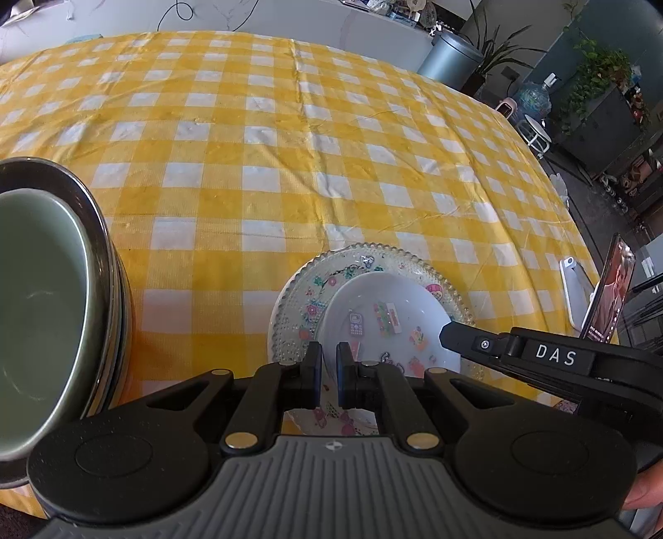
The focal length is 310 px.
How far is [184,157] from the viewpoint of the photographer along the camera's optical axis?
0.729 feet

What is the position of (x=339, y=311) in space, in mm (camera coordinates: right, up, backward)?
(4, -20, -180)

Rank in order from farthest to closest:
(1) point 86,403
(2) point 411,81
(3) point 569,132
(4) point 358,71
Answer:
1. (3) point 569,132
2. (2) point 411,81
3. (4) point 358,71
4. (1) point 86,403

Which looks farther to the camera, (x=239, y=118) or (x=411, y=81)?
(x=411, y=81)

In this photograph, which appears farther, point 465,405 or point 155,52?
point 155,52

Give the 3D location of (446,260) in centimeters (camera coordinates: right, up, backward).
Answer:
(10.4, 1.5, -27.0)

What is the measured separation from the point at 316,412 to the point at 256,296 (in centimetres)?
8.3

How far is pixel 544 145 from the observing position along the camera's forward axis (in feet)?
5.524

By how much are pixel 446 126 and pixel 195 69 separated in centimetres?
35.8

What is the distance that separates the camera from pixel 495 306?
26.9 centimetres

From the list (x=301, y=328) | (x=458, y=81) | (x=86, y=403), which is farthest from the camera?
(x=458, y=81)

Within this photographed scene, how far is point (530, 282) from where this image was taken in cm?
29.8

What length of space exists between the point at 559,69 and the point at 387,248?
106.84 inches

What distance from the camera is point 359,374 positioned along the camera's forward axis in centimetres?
10.9

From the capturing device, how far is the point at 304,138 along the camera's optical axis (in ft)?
0.915

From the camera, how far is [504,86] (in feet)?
5.887

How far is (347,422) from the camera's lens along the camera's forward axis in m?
0.156

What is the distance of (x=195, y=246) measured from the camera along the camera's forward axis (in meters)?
0.193

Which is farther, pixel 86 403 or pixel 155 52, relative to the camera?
pixel 155 52

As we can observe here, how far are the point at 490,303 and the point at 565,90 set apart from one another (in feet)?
9.044

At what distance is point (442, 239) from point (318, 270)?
14.6 cm

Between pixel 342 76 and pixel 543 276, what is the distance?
38.6cm

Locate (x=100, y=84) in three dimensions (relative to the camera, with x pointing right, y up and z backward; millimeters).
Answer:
(-269, 222, -227)
